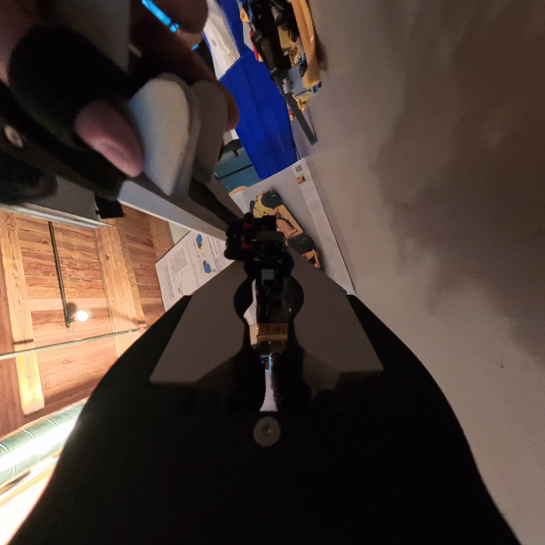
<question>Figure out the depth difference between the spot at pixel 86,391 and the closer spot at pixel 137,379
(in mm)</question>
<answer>My estimate is 2388mm.</answer>
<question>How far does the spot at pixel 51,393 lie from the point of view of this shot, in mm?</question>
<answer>It's roughly 2170mm from the lens.</answer>
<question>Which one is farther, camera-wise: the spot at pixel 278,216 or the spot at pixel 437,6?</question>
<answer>Looks like the spot at pixel 278,216.</answer>
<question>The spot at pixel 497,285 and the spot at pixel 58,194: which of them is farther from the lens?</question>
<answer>The spot at pixel 58,194 lies farther out.</answer>
